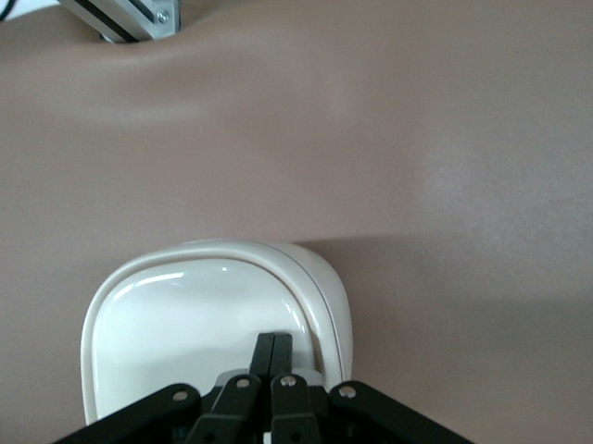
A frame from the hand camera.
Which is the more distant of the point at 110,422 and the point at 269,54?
point at 269,54

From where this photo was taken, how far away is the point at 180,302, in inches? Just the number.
6.4

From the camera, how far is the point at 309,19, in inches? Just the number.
12.1

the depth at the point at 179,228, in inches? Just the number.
13.0

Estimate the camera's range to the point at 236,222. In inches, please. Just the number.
12.5

